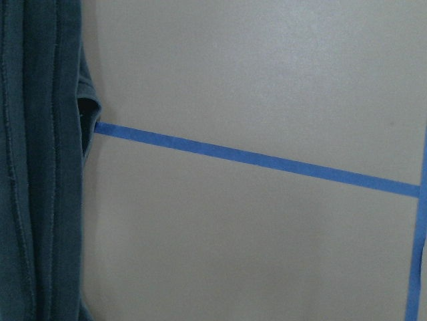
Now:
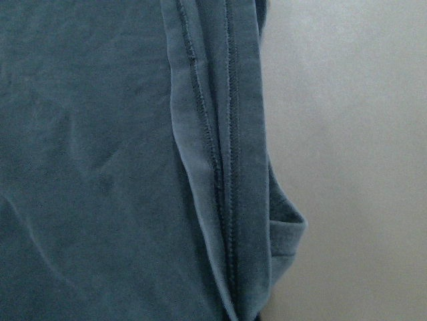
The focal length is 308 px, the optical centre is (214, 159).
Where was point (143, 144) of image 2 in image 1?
out of view
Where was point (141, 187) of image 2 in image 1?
out of view
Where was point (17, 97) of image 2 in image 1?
out of view
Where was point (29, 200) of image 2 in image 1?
out of view
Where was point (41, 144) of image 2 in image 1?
out of view
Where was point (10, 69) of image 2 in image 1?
out of view
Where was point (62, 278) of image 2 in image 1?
out of view
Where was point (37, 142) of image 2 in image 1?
out of view
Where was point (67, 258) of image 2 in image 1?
out of view
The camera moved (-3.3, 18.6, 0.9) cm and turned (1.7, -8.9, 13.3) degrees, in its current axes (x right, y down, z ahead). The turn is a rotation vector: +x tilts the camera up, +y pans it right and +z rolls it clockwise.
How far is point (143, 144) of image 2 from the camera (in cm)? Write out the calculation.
Match in image 1: out of view, so can't triangulate
Depth by eye ≈ 23.5 cm
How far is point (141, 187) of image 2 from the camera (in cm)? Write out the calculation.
Match in image 1: out of view, so can't triangulate
Depth by eye ≈ 22.7 cm
